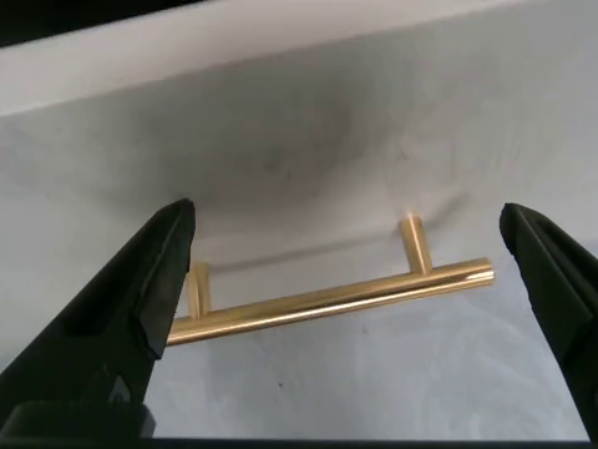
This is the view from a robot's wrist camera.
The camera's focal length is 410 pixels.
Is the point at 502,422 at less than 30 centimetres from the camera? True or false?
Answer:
false
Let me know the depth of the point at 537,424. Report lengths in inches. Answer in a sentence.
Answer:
Along the camera's viewing axis, the point at 537,424 is 20.9 inches out.
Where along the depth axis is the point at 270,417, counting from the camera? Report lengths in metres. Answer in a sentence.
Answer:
The point at 270,417 appears at a camera distance of 0.589 metres.
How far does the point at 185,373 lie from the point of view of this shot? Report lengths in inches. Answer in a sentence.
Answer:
Measured from the camera, the point at 185,373 is 24.9 inches away.
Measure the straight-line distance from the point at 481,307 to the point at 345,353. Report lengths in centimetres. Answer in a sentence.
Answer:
Going straight from the point at 481,307 to the point at 345,353 covers 21.3 centimetres.
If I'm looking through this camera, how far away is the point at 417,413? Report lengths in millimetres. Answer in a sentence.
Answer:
Seen from the camera, the point at 417,413 lies at a depth of 558 millimetres.
